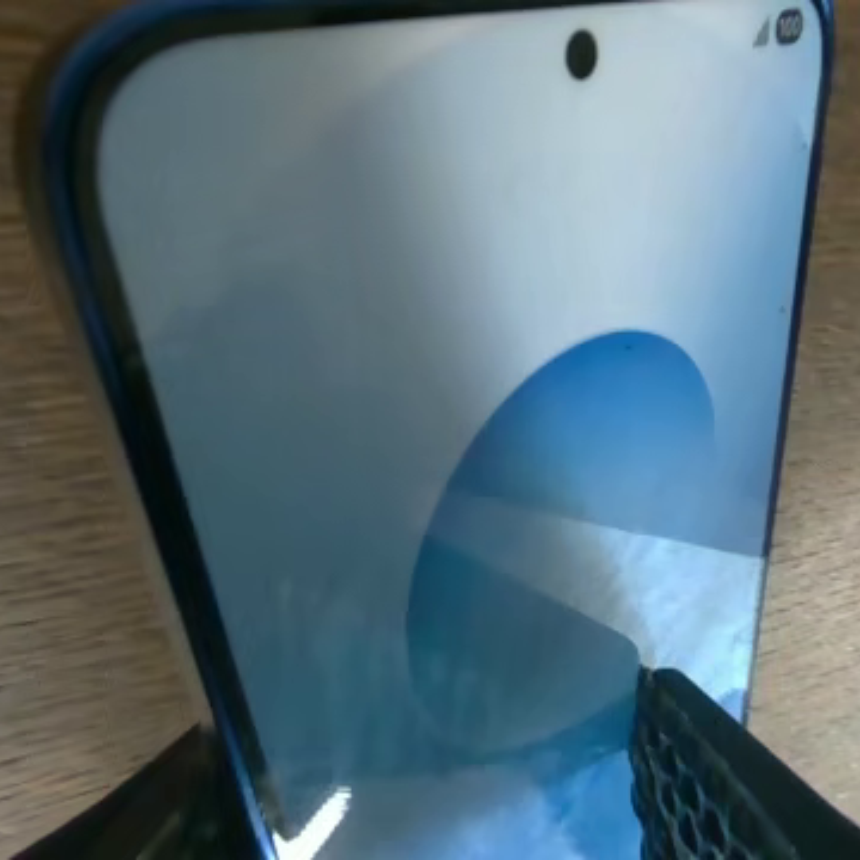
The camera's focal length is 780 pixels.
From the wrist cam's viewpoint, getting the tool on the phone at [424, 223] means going up.
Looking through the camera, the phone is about 7.1 cm away.
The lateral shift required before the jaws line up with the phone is 0.5 cm left.
